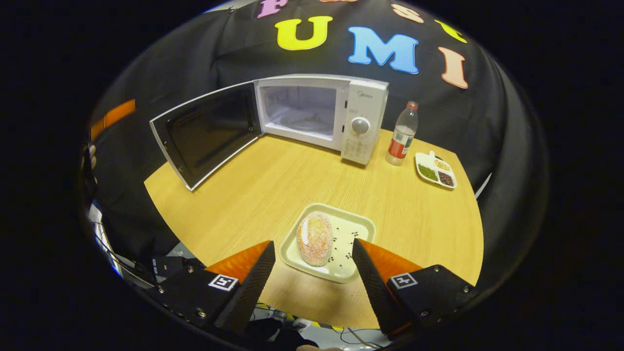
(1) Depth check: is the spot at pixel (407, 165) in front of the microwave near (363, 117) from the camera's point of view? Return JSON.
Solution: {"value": false}
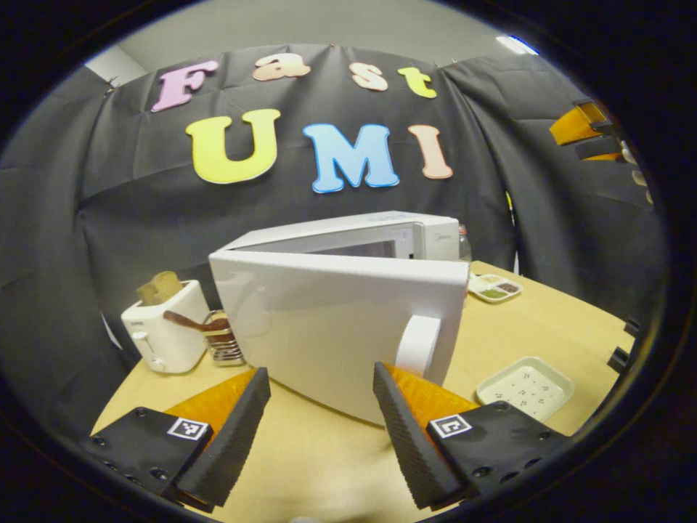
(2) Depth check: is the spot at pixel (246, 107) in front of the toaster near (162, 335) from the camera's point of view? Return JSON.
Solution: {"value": false}
